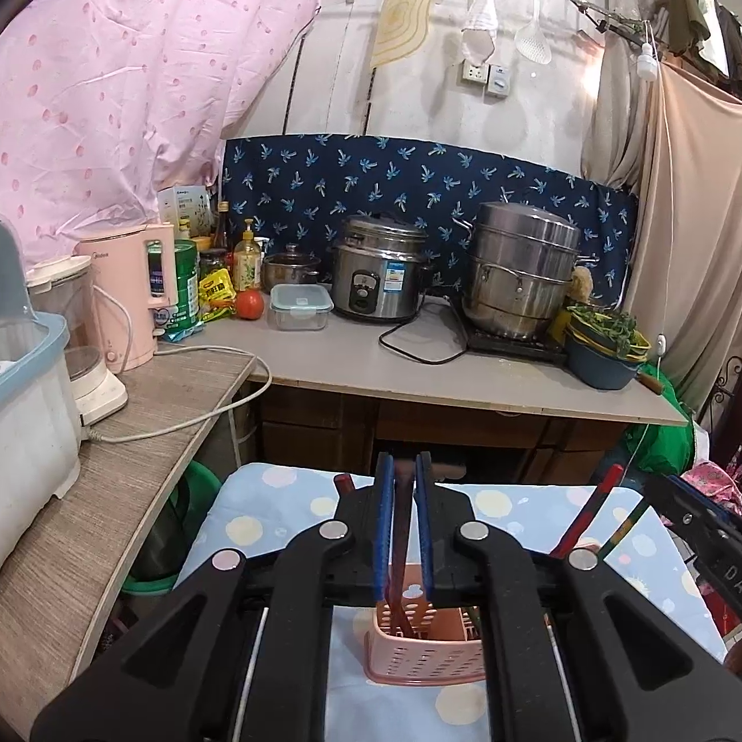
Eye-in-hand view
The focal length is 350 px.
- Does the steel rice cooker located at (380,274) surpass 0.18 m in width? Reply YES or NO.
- YES
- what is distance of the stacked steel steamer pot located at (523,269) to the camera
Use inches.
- Approx. 29.8 in
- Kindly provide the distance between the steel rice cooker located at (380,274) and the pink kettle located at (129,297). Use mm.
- Approx. 571 mm
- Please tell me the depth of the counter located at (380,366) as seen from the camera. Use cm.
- Approx. 71.2 cm
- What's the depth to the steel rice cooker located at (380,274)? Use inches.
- Approx. 32.9 in
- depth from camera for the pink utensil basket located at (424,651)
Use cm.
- Approx. 17.7 cm
